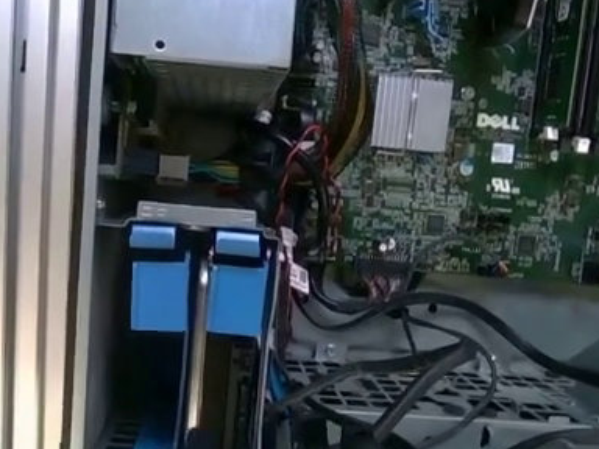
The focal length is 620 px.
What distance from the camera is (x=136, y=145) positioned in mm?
249

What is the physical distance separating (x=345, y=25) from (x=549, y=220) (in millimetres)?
187

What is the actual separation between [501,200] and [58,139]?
272 millimetres

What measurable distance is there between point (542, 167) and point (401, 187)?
0.087m

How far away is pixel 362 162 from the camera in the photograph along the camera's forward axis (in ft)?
1.223

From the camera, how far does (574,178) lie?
39.3 cm

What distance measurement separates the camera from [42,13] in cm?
36.4

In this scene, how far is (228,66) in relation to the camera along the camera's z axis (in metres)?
0.218

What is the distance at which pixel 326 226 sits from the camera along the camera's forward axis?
30.3cm

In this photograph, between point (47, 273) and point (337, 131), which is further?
point (47, 273)

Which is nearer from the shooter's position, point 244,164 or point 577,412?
point 244,164

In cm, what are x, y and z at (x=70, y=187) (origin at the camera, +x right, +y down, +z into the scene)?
(-14.2, -2.3, 37.2)

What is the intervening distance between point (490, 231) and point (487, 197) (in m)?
0.021

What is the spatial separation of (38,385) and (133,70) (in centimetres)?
23.3

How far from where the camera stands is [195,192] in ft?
0.947

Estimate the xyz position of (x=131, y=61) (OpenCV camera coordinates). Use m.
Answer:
(-0.061, -0.059, 0.222)

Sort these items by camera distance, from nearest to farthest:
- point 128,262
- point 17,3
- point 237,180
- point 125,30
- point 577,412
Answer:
point 125,30 < point 128,262 < point 237,180 < point 577,412 < point 17,3

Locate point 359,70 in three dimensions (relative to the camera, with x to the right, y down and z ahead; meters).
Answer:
(0.027, -0.072, 0.300)

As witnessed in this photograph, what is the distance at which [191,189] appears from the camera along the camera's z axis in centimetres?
28.7

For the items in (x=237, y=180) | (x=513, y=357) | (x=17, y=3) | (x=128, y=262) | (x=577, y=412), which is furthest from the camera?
(x=513, y=357)

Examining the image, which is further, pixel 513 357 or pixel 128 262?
pixel 513 357

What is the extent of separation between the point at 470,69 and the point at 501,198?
0.079 meters

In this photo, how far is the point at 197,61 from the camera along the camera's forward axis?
21.5 cm
